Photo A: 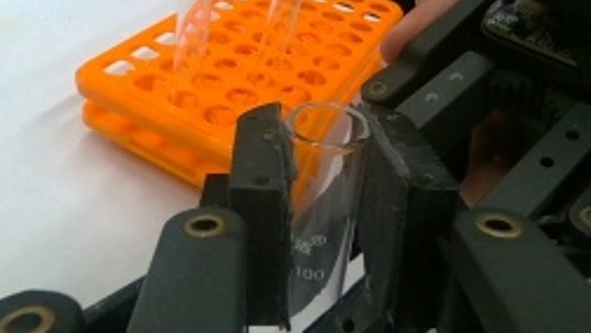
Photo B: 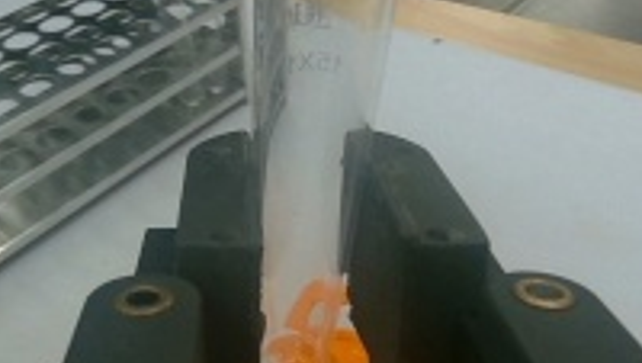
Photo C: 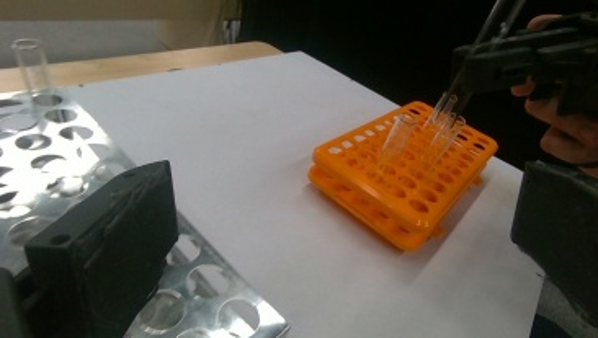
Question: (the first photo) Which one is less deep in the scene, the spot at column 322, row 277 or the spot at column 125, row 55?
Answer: The spot at column 322, row 277.

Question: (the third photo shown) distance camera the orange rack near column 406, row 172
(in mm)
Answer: 336mm.

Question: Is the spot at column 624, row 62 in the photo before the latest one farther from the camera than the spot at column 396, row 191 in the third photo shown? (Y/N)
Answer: Y.

